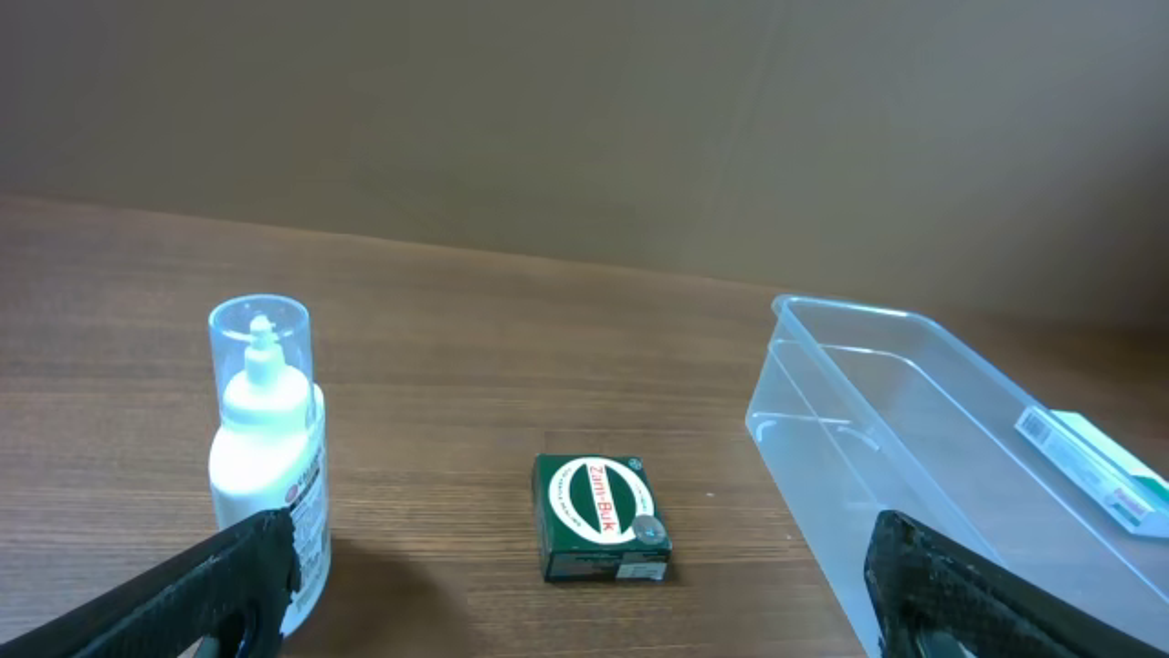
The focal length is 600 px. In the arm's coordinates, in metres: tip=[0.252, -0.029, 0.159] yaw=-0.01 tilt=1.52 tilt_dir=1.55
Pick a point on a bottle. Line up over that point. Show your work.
Bottle: pixel (269, 456)
Where the gripper would land: below the picture
Gap right in the picture ≈ -0.097 m
Gap up in the picture ≈ 0.084 m
Picture right, in the arm's axes = (cos(yaw), sin(yaw)) = (cos(-0.01), sin(-0.01)) = (1.000, -0.010)
Picture up, in the arm's axes = (-sin(yaw), cos(yaw)) = (0.010, 1.000)
Move = gap right × picture right + gap up × picture up = -0.097 × (1.000, -0.010) + 0.084 × (0.010, 1.000) = (-0.096, 0.085) m
New position = tip + move = (0.252, -0.029) + (-0.096, 0.085) = (0.156, 0.056) m
Distance to move = √((-0.096)² + 0.085²) = 0.128 m
Lined up before moving (within 0.02 m)? 0.128 ≥ 0.02, so no
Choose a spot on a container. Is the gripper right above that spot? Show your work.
Container: pixel (859, 419)
Where the gripper would land: below the picture
Gap right in the picture ≈ 0.154 m
Gap up in the picture ≈ 0.178 m
Picture right, in the arm's axes = (cos(yaw), sin(yaw)) = (cos(-0.01), sin(-0.01)) = (1.000, -0.010)
Picture up, in the arm's axes = (-sin(yaw), cos(yaw)) = (0.010, 1.000)
Move = gap right × picture right + gap up × picture up = 0.154 × (1.000, -0.010) + 0.178 × (0.010, 1.000) = (0.156, 0.176) m
New position = tip + move = (0.252, -0.029) + (0.156, 0.176) = (0.408, 0.147) m
Distance to move = √(0.156² + 0.176²) = 0.235 m
Lined up (within 0.02 m)? 0.235 ≥ 0.02, so no
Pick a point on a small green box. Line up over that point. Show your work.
Small green box: pixel (598, 520)
Where the gripper would land: below the picture
Gap right in the picture ≈ 0.026 m
Gap up in the picture ≈ 0.145 m
Picture right, in the arm's axes = (cos(yaw), sin(yaw)) = (cos(-0.01), sin(-0.01)) = (1.000, -0.010)
Picture up, in the arm's axes = (-sin(yaw), cos(yaw)) = (0.010, 1.000)
Move = gap right × picture right + gap up × picture up = 0.026 × (1.000, -0.010) + 0.145 × (0.010, 1.000) = (0.027, 0.145) m
New position = tip + move = (0.252, -0.029) + (0.027, 0.145) = (0.279, 0.116) m
Distance to move = √(0.027² + 0.145²) = 0.147 m
Lined up before moving (within 0.02 m)? 0.147 ≥ 0.02, so no
